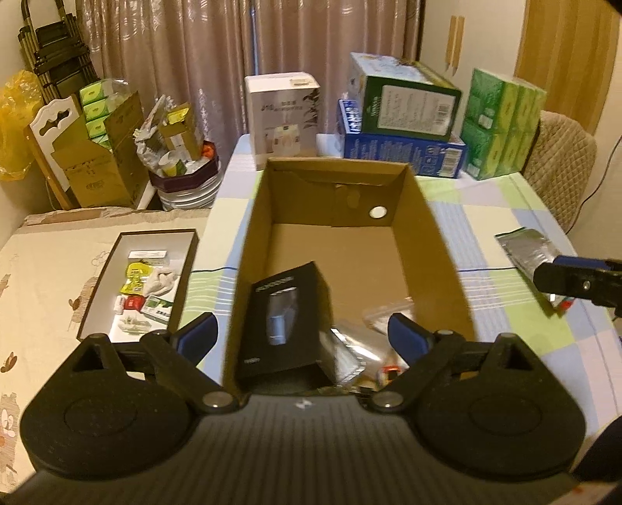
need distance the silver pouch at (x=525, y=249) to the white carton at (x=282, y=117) It's about 522 millimetres.
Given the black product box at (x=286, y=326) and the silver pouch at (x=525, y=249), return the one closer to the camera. The black product box is closer to the camera.
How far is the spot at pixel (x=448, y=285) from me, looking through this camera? 273 millimetres.
